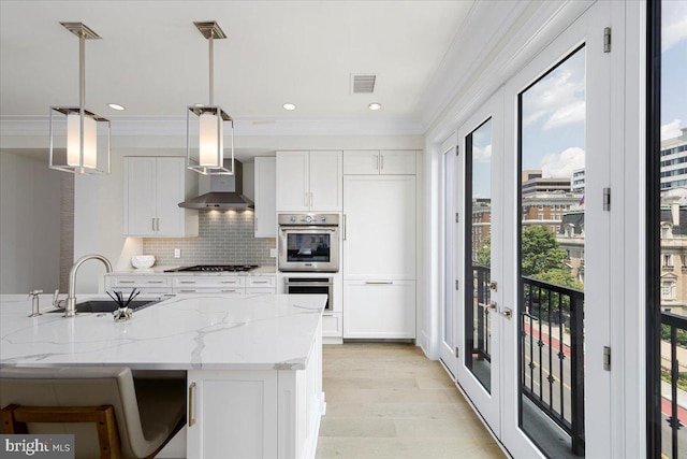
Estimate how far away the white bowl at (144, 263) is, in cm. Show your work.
Edge pixels: (130, 262), (155, 261)
Actual size ≈ 31.5 cm
Size in the image = √((155 - 130)² + (262 - 261)²) = 25 px
Focal length ≈ 350 px
Depth = focal length · actual size / size in the image = 350 · 31.5 / 25 = 441.0 cm
